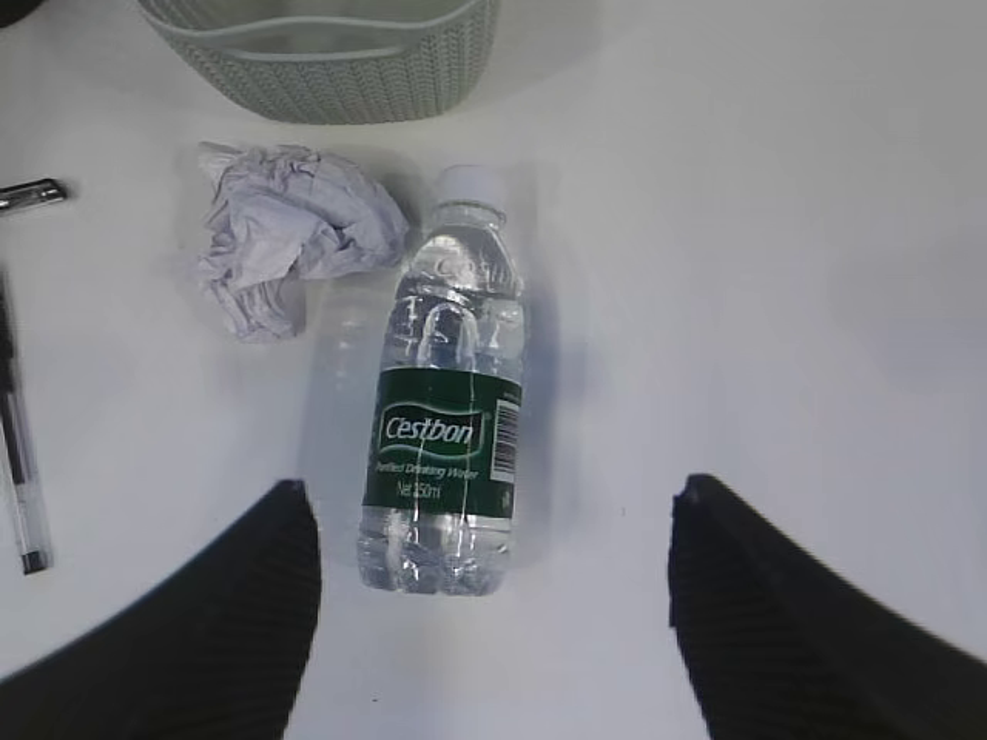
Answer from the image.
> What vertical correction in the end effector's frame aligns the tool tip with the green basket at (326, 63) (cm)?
4.8 up
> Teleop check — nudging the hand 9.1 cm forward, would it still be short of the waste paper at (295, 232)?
yep
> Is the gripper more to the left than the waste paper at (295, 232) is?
nope
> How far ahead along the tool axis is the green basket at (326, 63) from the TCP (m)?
0.225
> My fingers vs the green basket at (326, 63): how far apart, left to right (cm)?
6.1 to the left
